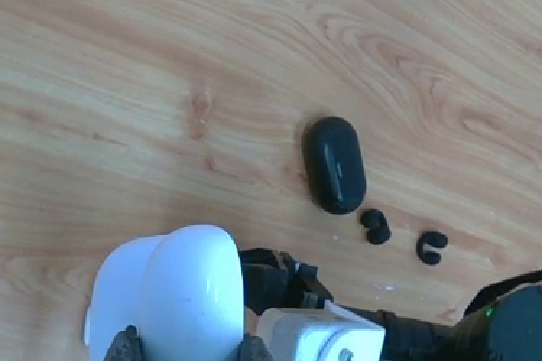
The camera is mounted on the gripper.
**Question:** Figure out the length of the black case. Report lengths in m.
**Answer:** 0.067 m

**Question:** Edge to edge, how wide is the black case, in m?
**Answer:** 0.038 m

**Question:** What's the depth of the black case in this frame, in m?
**Answer:** 0.415 m

